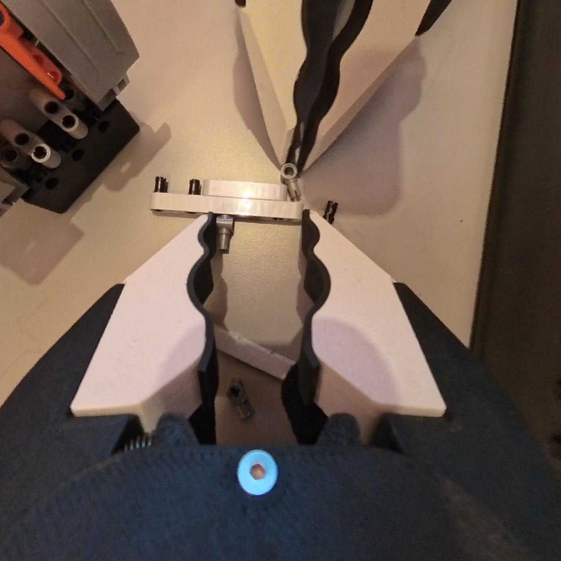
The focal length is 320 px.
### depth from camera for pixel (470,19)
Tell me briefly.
16 centimeters from the camera.

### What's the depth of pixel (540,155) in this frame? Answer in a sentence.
Pixel (540,155) sits about 14 centimeters away.

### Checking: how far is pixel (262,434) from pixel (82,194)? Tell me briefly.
Close to 14 centimeters.

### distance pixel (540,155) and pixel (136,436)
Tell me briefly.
About 18 centimeters, straight-line.

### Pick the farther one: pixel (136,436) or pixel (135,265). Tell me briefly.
Pixel (135,265).

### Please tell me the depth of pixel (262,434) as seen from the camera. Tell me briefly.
About 15 centimeters.

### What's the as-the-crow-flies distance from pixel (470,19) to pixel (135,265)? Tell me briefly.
21 centimeters or so.

